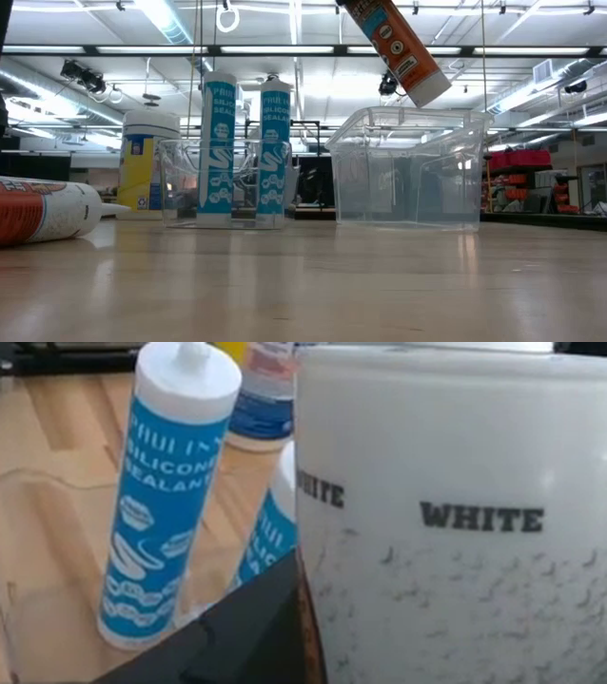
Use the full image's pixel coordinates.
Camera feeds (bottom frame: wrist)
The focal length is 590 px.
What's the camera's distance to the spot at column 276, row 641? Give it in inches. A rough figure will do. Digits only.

3

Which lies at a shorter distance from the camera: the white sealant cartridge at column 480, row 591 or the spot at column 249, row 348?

white sealant cartridge at column 480, row 591

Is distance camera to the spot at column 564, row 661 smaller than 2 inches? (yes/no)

no

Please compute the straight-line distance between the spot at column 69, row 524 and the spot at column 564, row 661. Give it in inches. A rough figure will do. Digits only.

18

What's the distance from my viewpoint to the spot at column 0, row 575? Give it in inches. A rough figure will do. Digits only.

17

